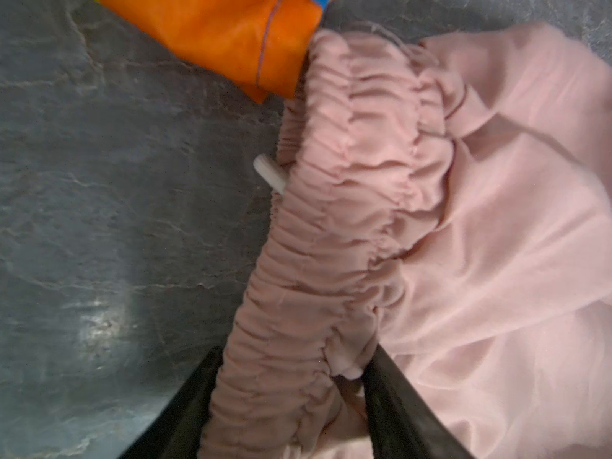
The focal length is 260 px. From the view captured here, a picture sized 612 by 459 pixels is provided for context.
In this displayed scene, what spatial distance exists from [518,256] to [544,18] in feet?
0.464

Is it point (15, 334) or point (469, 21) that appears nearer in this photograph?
point (15, 334)

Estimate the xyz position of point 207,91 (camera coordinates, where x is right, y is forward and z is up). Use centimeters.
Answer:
(-3.4, 8.4, 4.4)

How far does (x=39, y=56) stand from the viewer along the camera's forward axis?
0.065 metres

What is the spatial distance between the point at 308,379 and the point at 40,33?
117 millimetres

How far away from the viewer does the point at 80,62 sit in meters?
0.069

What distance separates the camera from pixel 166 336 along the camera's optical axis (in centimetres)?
9.3

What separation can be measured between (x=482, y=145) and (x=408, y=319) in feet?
0.199

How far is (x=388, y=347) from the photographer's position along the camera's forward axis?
103mm

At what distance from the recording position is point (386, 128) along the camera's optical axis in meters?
0.074

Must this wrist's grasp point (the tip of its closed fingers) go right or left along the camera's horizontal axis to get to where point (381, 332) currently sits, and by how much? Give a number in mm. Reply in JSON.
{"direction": "right", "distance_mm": 33}

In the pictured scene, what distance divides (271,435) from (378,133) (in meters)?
0.086

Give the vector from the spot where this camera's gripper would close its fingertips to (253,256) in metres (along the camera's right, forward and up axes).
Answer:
(-0.016, 0.005, 0.037)

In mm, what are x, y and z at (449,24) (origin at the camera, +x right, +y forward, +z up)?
(63, 113, 85)

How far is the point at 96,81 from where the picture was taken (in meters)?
0.071

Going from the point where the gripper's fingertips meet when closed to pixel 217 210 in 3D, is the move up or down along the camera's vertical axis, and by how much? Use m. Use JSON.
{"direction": "up", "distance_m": 0.054}

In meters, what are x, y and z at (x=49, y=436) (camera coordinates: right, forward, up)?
(-0.085, 0.084, -0.064)

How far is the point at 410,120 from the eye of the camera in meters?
0.075

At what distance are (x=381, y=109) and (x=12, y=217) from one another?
10.9 cm

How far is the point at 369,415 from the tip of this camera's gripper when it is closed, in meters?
0.029

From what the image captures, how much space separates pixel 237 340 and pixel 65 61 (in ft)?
0.291

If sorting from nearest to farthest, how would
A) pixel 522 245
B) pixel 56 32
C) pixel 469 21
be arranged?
1. pixel 56 32
2. pixel 522 245
3. pixel 469 21

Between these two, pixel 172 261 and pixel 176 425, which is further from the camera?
pixel 172 261

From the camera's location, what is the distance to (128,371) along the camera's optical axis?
90mm

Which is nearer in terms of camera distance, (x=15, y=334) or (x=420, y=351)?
(x=15, y=334)

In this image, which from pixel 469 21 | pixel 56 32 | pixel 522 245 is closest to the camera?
pixel 56 32

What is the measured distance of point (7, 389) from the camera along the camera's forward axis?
0.077m
